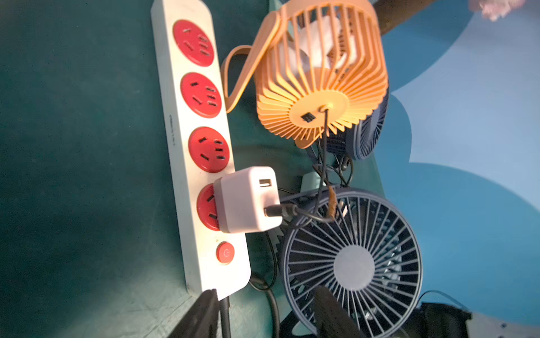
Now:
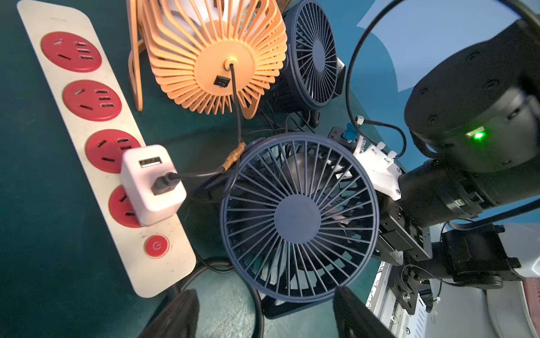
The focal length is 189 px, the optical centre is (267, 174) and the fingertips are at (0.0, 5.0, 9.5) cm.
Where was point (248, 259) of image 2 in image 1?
[299, 290]
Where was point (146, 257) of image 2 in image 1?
[216, 259]
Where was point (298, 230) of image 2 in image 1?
[353, 278]
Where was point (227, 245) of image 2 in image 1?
[285, 271]
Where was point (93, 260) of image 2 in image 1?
[158, 246]
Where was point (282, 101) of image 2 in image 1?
[330, 142]
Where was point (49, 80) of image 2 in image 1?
[173, 64]
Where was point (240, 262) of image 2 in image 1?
[292, 290]
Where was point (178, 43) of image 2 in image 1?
[293, 84]
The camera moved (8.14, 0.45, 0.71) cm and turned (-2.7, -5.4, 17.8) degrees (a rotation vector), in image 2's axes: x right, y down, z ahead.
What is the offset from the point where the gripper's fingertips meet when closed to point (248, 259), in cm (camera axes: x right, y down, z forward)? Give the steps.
Same point in image 1: (299, 290)
Lens distortion: small
Corrected for the turn = (299, 290) rotated by (2.7, 5.4, -17.8) degrees = (349, 263)
Parallax in x = 349 − 248 = 101 px
Pixels from centre = 349 − 267 = 82 px
Depth = (focal length × move right − pixels from centre × move ahead) ÷ parallax = (189 × 8.14 − 82 × 0.71) ÷ 101 = (1538.46 − 58.22) ÷ 101 = 1480.24 ÷ 101 = 14.7 cm
Right of the camera ≈ -1.5 cm
Down from the camera ≈ 6.2 cm
From the fingertips = (right, down, depth) − fingertips = (-1.5, 6.2, 14.7) − (0.0, 5.0, 9.5) = (-1.5, 1.2, 5.2) cm
Between the fingers? no
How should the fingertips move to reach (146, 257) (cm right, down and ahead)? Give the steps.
Same point in image 1: (216, 259)
Lens distortion: small
Corrected for the turn = (216, 259) rotated by (2.7, 5.4, -17.8) degrees = (261, 256)
Parallax in x = 261 − 146 = 115 px
Pixels from centre = 261 − 267 = -6 px
Depth = (focal length × move right − pixels from centre × move ahead) ÷ parallax = (189 × 8.14 − (-6) × 0.71) ÷ 115 = (1538.46 − (-4.26)) ÷ 115 = 1542.72 ÷ 115 = 13.4 cm
Right of the camera ≈ -8.6 cm
Down from the camera ≈ 5.5 cm
From the fingertips = (right, down, depth) − fingertips = (-8.6, 5.5, 13.4) − (0.0, 5.0, 9.5) = (-8.6, 0.5, 3.9) cm
Between the fingers? no
